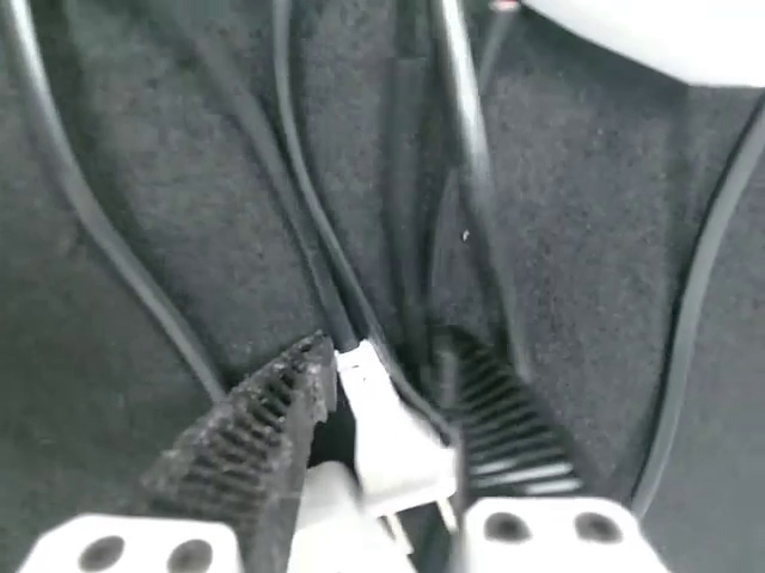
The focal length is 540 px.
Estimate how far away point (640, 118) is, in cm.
11.3
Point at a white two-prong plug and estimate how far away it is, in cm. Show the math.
Position in the image: (404, 466)
Edge pixels: (355, 453), (436, 435)
Apparent size = sqrt((436 - 355)^2 + (453 - 435)^2) = 83 px
Real size ≈ 1.9 cm
Distance from the camera = focal length * real size / apparent size = 540 * 1.9 / 83 = 12.4 cm
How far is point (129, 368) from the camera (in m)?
0.11
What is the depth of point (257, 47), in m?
0.09
